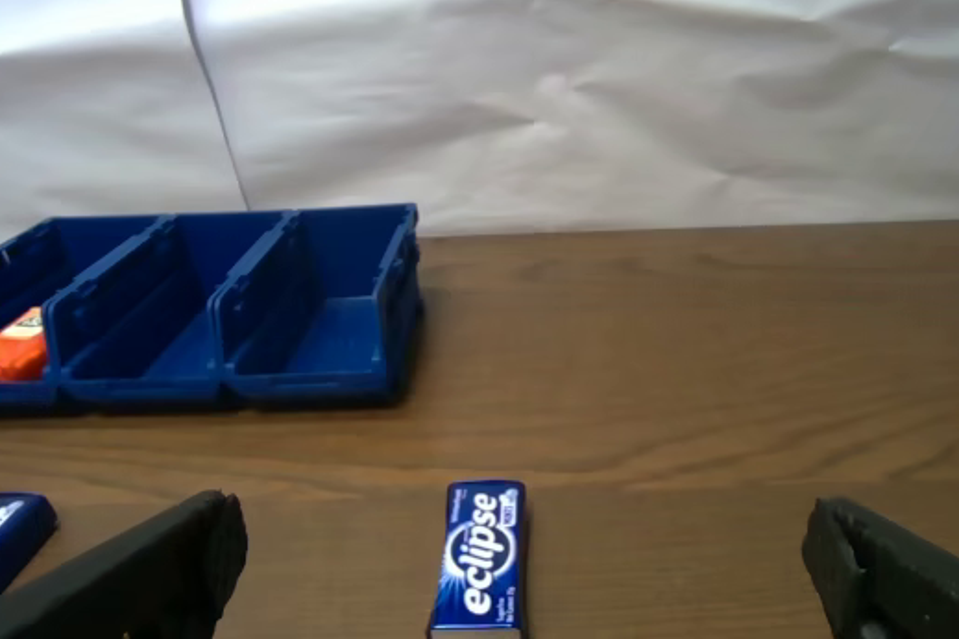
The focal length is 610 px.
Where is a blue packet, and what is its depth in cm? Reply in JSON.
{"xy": [479, 612], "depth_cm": 22.4}
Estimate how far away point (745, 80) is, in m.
0.512
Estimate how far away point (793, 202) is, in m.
0.579
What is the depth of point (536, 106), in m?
0.517
